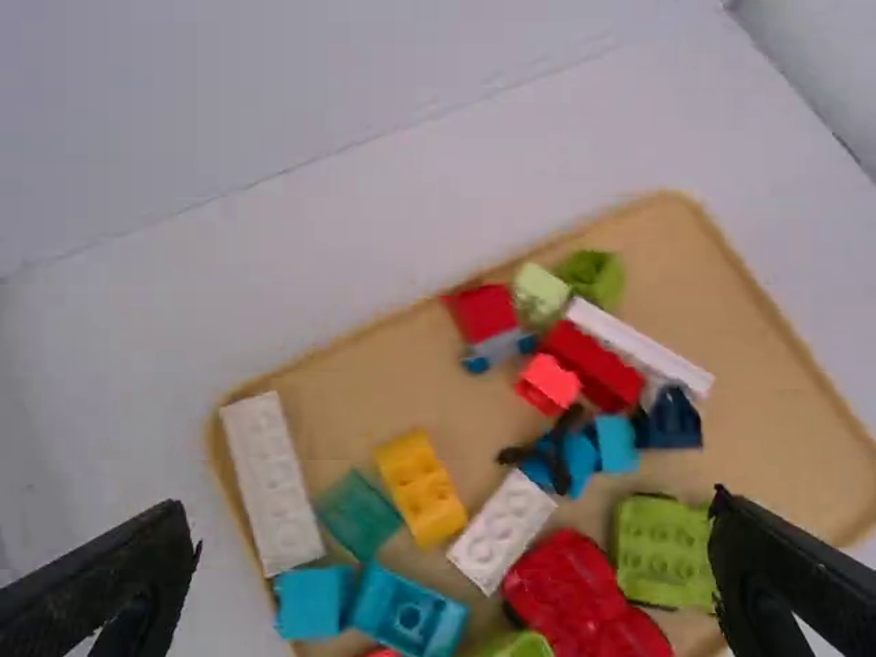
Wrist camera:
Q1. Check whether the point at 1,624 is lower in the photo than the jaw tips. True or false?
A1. True

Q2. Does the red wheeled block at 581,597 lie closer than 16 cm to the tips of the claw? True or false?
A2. False

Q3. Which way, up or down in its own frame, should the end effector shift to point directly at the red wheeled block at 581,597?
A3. down

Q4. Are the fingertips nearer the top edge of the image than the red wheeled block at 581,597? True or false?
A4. True

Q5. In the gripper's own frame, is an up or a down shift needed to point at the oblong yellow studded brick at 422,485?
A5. down

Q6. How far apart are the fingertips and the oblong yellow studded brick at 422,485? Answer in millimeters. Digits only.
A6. 212

